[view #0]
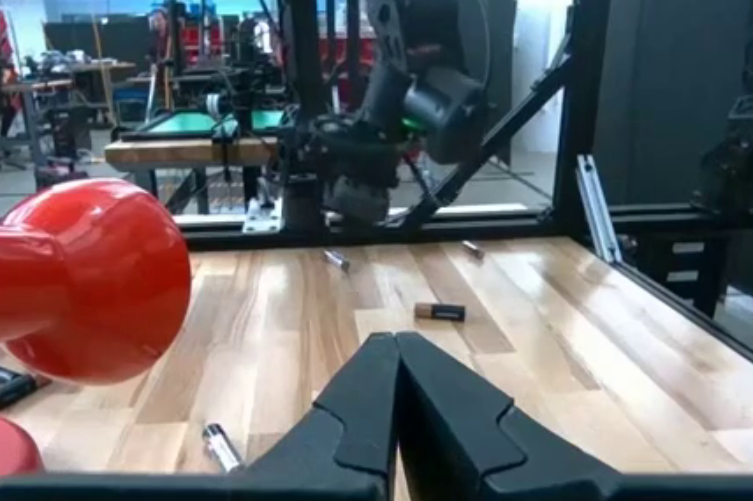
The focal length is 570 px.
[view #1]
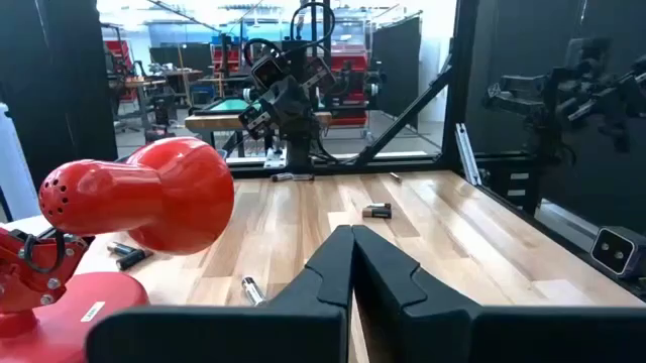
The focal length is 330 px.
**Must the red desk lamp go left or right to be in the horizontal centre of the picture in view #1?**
Right

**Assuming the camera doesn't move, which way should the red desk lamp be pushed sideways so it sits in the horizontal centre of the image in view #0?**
Right

